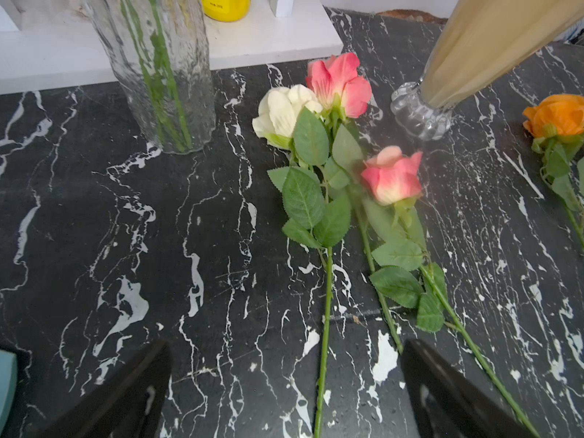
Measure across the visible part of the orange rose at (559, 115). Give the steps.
True size ~ 5.5 cm
Edge pixels: (557, 94), (561, 134)
Size in the image = sqrt((561 - 557)**2 + (134 - 94)**2) = 40 px
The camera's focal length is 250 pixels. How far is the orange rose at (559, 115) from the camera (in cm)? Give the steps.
Depth = focal length * true size / size in the image = 250 * 5.5 / 40 = 34.4 cm
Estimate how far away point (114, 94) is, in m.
0.28
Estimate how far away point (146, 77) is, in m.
0.18
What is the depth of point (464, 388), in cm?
7.3
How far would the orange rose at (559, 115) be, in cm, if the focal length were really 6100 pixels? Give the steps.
Depth = focal length * true size / size in the image = 6100 * 5.5 / 40 = 838.8 cm
